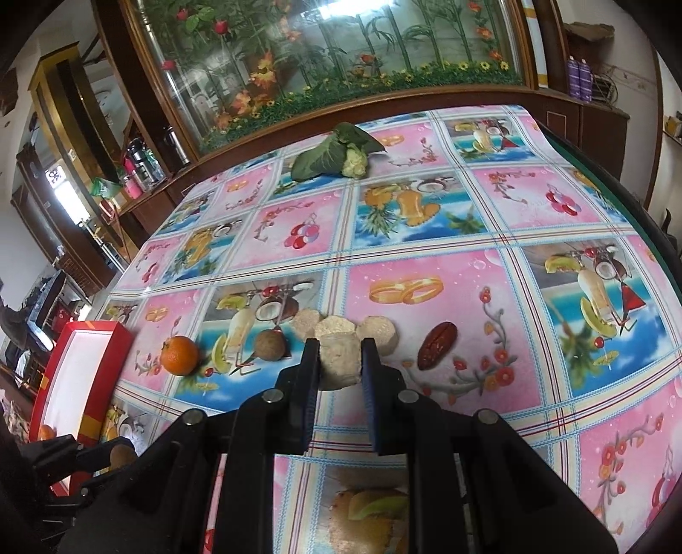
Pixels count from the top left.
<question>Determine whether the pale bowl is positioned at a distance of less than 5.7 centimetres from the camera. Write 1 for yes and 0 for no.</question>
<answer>Not in view</answer>
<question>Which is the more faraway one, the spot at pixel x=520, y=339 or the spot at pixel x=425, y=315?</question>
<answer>spot at pixel x=425, y=315</answer>
